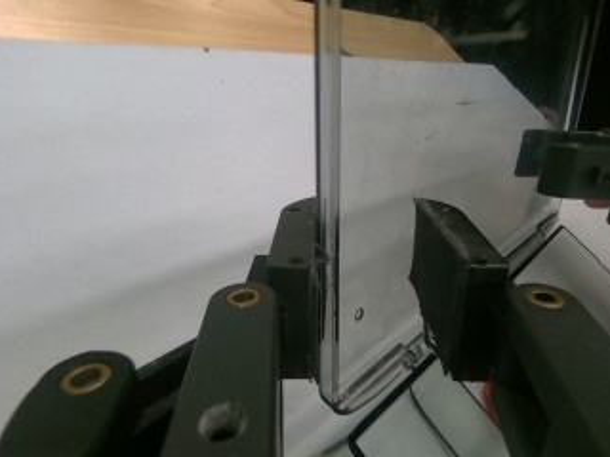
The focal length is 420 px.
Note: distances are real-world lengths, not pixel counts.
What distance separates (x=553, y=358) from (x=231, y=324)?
0.046 meters

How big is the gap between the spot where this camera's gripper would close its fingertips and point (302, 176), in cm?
9.7

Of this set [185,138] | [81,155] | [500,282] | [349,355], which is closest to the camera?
[500,282]

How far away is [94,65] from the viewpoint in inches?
7.15

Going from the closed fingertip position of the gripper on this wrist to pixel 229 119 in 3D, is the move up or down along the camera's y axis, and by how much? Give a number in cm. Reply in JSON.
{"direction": "up", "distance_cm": 5.5}

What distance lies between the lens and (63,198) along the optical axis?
0.140m

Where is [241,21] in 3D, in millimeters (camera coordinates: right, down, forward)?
(-47, -153, 307)

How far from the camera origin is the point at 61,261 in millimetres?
128

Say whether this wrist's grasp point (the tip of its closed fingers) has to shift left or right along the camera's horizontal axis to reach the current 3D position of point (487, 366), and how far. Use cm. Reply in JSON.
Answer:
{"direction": "right", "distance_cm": 2.0}

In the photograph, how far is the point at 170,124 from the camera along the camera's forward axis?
0.182 meters

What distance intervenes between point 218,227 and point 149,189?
0.029 meters

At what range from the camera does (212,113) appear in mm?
199

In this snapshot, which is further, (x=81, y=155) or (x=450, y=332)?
(x=81, y=155)

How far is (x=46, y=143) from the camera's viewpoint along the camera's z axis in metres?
0.149

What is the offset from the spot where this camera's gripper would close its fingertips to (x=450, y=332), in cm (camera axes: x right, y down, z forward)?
(1.2, 1.8, -3.3)

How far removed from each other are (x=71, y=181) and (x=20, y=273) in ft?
0.122

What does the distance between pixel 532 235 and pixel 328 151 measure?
6.04 inches

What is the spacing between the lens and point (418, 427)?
149 mm

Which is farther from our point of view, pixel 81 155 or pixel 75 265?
pixel 81 155

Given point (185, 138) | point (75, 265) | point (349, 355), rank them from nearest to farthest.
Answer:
1. point (349, 355)
2. point (75, 265)
3. point (185, 138)

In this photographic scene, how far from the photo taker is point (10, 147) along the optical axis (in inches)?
5.59

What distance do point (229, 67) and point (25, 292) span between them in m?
0.156

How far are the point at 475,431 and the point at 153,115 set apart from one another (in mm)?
186

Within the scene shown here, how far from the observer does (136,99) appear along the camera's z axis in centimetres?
18.1

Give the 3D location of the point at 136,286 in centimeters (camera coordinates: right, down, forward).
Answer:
(-5.3, 1.8, 13.3)

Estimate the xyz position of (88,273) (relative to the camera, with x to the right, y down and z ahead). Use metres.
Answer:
(-0.066, 0.014, 0.129)
